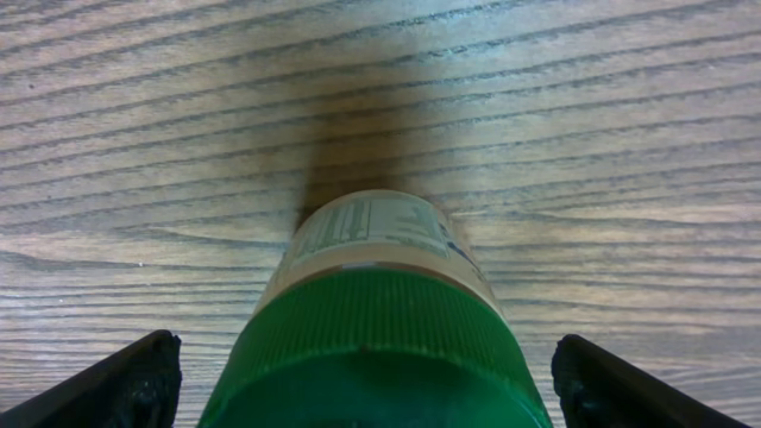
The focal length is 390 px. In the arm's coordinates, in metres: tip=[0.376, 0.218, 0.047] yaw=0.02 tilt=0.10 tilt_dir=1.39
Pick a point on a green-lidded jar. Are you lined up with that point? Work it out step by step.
Green-lidded jar: at (376, 345)
Going straight down, the gripper lands at: (374, 260)
Gap right in the image ≈ -0.001 m
Gap up in the image ≈ 0.024 m, after correcting for the viewing angle (in raw pixels, the point is below the landing spot)
Image right, in the arm's axes = (cos(yaw), sin(yaw)) = (cos(0.02), sin(0.02)) = (1.000, 0.020)
Image up, in the arm's axes = (-sin(yaw), cos(yaw)) = (-0.020, 1.000)
Move = gap right · image right + gap up · image up = -0.001 · (1.000, 0.020) + 0.024 · (-0.020, 1.000) = (-0.001, 0.024) m
Goal = tip + move = (0.376, 0.218) + (-0.001, 0.024) = (0.375, 0.242) m
Distance to move = √((-0.001)² + 0.024²) = 0.024 m
Lined up (within 0.02 m)? 0.024 ≥ 0.02, so no
